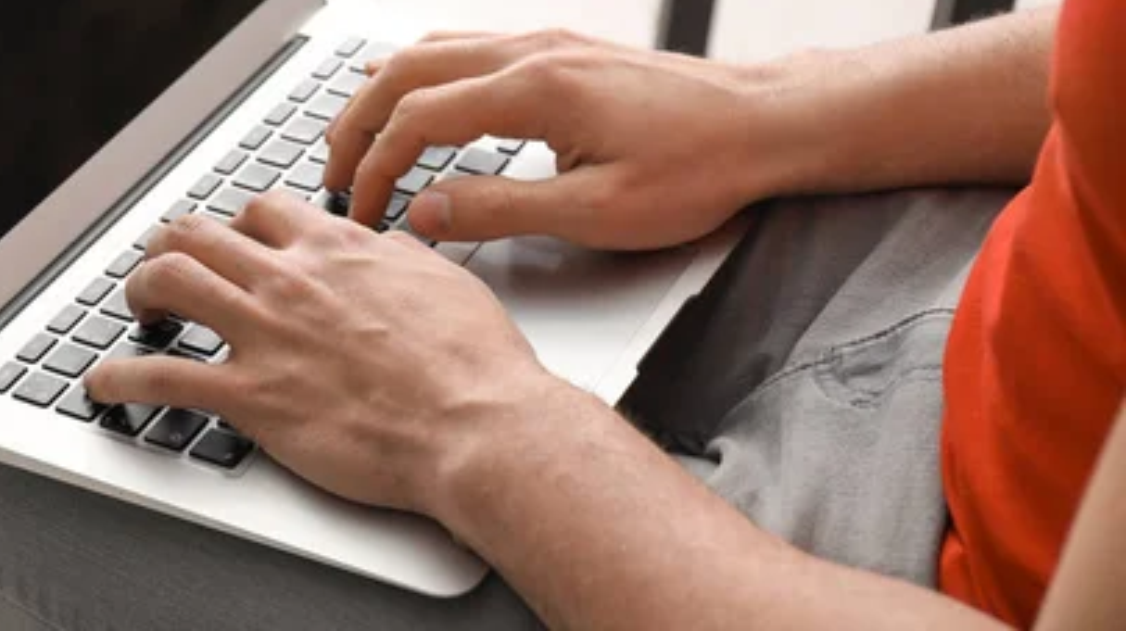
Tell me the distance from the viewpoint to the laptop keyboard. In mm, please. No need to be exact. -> about 1093 millimetres
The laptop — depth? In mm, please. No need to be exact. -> about 1068 millimetres
